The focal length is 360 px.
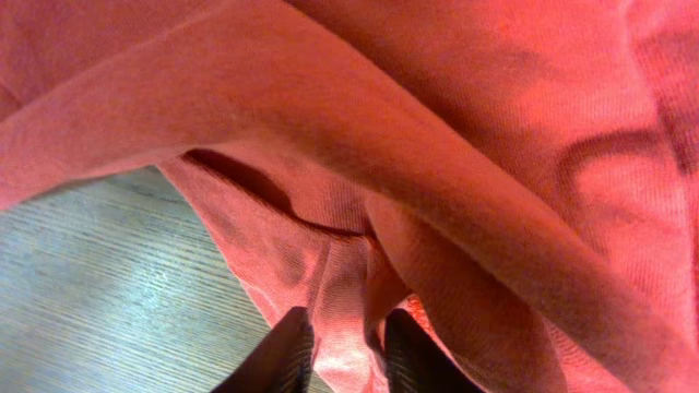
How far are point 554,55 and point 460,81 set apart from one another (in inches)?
0.90

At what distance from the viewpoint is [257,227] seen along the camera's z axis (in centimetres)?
10.6

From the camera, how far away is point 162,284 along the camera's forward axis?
5.25 inches

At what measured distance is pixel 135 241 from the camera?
131 mm

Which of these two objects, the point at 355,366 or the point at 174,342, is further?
the point at 174,342

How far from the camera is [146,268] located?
0.133 m

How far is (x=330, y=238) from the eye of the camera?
3.90 inches

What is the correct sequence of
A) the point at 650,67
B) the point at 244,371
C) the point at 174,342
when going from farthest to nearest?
the point at 174,342 > the point at 650,67 > the point at 244,371

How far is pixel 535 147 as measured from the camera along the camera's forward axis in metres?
0.092

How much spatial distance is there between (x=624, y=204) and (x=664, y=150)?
0.016 metres

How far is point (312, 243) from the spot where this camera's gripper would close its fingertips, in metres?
0.024

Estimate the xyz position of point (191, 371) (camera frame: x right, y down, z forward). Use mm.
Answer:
(-62, 71, 141)

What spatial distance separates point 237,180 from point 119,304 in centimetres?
8.5

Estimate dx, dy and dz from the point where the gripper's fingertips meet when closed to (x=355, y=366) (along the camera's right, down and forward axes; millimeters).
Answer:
(3, 20, 19)

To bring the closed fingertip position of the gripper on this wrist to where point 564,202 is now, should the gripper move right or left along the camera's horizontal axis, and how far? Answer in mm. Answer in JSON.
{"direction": "right", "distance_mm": 58}

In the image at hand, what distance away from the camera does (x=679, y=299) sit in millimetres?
92

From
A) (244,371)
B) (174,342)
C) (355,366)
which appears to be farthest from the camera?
(174,342)

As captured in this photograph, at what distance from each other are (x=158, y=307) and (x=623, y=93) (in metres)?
0.164

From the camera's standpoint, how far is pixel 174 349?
0.140m

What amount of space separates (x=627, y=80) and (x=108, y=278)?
0.181 meters

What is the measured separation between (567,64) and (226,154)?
92mm

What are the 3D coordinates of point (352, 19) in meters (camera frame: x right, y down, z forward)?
(0.002, -0.047, 0.094)

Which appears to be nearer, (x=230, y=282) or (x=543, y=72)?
(x=543, y=72)

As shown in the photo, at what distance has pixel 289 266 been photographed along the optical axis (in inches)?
4.26

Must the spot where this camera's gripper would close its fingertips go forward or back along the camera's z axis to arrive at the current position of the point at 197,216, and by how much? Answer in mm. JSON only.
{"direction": "forward", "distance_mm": 28}

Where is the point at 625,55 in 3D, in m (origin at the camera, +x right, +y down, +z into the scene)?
(0.066, -0.033, 0.083)

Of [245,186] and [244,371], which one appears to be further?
[245,186]
